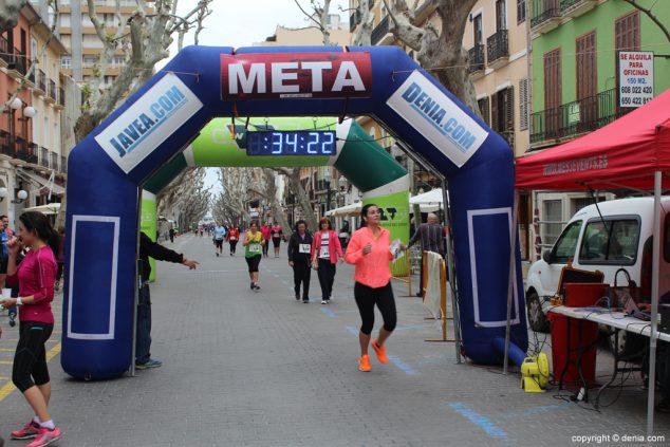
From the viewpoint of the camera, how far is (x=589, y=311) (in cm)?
720

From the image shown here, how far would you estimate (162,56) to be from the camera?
21812 millimetres

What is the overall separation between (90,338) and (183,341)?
2.94 m

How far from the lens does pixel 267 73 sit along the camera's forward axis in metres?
8.49

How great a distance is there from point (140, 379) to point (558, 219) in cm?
2074

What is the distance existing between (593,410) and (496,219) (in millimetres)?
2594

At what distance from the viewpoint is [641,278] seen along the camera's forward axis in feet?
29.2

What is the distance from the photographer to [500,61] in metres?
29.2

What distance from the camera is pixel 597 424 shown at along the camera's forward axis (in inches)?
250

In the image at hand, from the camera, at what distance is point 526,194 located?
94.8ft

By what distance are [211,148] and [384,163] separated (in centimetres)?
466

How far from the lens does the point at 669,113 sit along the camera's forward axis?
631 centimetres

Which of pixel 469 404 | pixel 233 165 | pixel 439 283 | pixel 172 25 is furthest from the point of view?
pixel 172 25

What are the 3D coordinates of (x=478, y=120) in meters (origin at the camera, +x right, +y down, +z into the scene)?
(1.61, -1.16, 8.83)

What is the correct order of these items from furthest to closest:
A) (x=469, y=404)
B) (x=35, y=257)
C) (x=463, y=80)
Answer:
(x=463, y=80) > (x=469, y=404) > (x=35, y=257)

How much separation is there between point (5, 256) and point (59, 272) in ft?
17.5

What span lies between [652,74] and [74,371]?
1036cm

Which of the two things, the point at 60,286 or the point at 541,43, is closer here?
the point at 60,286

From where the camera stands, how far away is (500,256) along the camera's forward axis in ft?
28.8

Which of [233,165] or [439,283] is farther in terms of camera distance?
[233,165]

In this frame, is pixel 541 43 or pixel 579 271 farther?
pixel 541 43

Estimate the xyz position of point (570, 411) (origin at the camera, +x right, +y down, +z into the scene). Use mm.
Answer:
(2039, 1632, 6793)

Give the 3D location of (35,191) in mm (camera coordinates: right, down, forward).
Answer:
(-15087, -1596, 39438)
